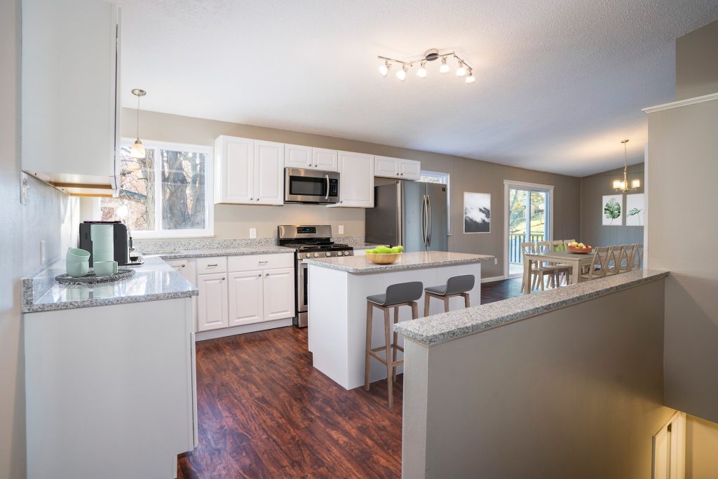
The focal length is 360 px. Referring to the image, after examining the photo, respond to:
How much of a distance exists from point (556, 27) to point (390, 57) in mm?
1231

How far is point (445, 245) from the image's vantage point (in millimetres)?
5496

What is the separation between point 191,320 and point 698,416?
10.9 ft

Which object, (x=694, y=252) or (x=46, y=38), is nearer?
(x=46, y=38)

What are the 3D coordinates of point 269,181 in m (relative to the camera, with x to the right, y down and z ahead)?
(-1.03, -0.67, 4.16)

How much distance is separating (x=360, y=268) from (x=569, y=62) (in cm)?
271

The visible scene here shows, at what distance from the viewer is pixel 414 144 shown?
566cm

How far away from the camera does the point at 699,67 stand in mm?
2680

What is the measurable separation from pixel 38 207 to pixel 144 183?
2357 mm

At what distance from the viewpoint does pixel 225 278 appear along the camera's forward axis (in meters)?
3.69

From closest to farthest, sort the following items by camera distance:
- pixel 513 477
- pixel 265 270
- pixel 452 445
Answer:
pixel 452 445 < pixel 513 477 < pixel 265 270

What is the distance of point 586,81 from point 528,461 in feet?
12.3

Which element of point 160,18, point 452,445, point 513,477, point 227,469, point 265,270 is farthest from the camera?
point 265,270

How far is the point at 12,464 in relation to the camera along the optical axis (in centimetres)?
124

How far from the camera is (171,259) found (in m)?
3.43

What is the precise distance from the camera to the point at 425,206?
5086 millimetres

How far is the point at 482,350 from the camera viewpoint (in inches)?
48.7

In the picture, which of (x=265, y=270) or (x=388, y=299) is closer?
(x=388, y=299)

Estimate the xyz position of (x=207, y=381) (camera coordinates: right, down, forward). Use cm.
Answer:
(-114, 107, 271)

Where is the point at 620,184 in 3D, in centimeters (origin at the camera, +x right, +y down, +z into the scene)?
(445, -94, 612)

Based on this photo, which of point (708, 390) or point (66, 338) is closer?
point (66, 338)

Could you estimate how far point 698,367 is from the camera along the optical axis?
241cm

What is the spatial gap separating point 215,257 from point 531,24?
3.35m
